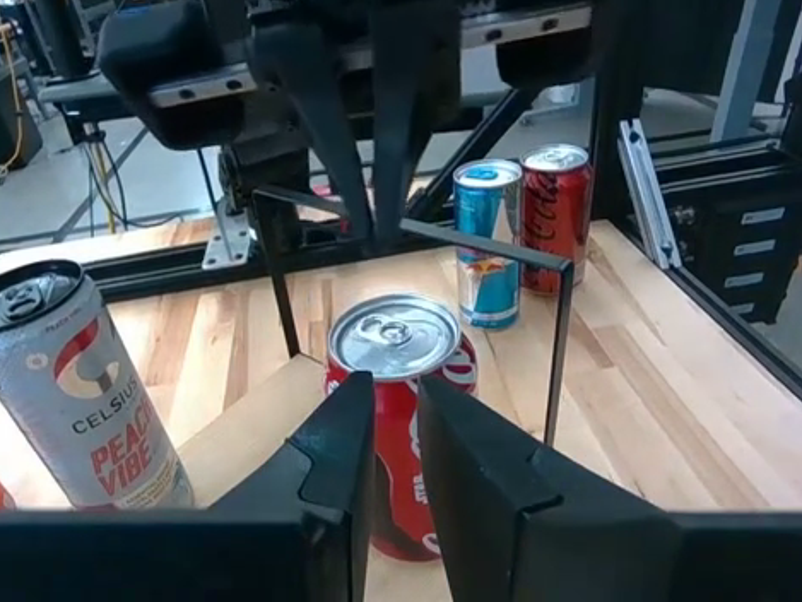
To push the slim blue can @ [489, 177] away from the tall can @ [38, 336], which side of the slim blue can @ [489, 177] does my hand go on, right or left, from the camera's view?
Left

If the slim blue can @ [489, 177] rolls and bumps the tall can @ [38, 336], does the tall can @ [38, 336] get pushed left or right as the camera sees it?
Left

